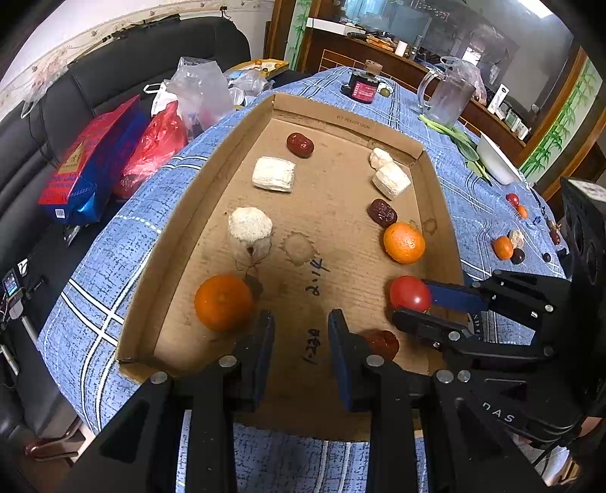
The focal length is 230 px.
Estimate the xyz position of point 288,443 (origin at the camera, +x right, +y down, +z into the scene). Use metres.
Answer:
(-0.008, 0.109, 0.103)

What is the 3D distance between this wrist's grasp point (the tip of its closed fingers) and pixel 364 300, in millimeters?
54

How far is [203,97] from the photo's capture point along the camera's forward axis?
0.50m

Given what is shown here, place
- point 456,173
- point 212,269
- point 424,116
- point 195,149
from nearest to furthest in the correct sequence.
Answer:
point 212,269 → point 195,149 → point 456,173 → point 424,116

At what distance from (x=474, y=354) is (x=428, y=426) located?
0.05 m

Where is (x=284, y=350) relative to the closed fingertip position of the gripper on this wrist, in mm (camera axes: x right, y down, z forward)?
(-11, 23, 2)

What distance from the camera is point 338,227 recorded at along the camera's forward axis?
0.19 meters

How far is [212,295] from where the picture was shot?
0.376ft

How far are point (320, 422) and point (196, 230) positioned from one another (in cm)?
14.5

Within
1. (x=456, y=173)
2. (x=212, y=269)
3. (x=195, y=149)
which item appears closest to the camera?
(x=212, y=269)

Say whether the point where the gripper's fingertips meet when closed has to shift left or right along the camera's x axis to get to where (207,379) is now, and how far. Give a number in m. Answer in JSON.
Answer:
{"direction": "left", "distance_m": 0.031}

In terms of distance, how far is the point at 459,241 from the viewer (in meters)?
0.23

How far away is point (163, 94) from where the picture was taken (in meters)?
0.53

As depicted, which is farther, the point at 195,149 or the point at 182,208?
the point at 195,149

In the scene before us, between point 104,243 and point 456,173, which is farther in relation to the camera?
point 456,173

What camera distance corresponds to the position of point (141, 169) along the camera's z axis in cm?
45.2

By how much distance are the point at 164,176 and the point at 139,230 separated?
67 mm

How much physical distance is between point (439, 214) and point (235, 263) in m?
0.19

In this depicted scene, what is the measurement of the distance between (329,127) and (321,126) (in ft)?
0.03

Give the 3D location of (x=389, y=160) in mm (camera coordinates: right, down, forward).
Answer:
(99, -107, 236)

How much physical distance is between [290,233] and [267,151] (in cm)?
10.4

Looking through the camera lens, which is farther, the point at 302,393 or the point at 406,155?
the point at 406,155

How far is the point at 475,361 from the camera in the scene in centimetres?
8.3

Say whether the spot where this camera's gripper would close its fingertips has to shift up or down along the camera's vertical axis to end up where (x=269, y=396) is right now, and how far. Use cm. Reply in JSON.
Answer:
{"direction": "down", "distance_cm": 4.7}

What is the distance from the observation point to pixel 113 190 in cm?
42.4

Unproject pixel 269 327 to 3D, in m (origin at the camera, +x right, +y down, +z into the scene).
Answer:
(-0.015, 0.033, 0.104)

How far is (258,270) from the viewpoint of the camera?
0.504 ft
